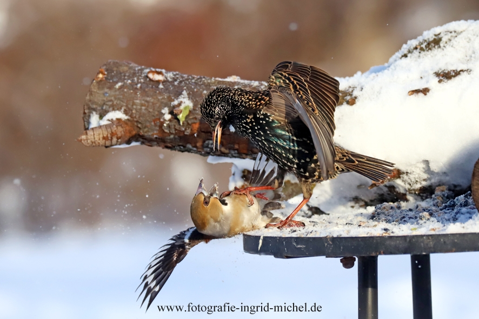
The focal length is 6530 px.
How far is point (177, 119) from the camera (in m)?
5.574
